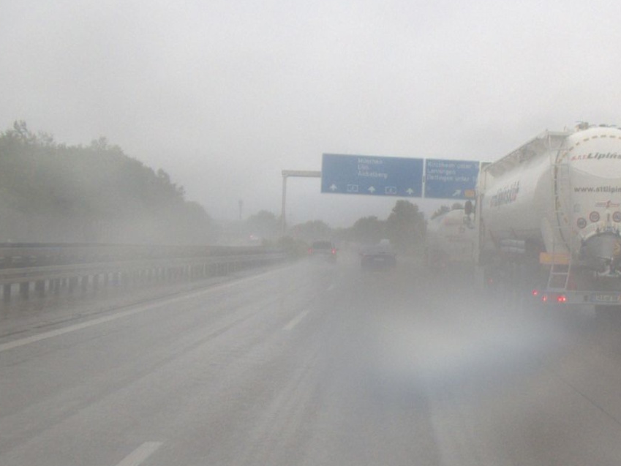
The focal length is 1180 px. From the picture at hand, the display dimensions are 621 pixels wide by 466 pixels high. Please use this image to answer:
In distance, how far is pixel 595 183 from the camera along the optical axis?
2071cm

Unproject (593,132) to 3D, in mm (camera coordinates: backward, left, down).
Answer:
(-20794, -5063, -1716)

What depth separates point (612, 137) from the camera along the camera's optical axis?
818 inches

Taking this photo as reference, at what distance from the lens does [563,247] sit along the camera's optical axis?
2111cm

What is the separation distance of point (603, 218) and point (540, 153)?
13.7 ft

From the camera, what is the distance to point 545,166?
69.3 feet

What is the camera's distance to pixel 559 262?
2115 centimetres

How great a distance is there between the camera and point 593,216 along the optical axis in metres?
20.7

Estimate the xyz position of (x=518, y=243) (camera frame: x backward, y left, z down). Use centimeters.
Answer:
(-2595, -462, 23)

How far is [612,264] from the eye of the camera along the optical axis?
68.5ft

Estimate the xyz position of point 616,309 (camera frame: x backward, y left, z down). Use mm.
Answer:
(-20715, -5454, 1314)

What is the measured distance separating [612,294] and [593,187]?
1851 mm

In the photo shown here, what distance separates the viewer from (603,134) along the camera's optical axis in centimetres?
2079

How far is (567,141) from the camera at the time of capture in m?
20.9
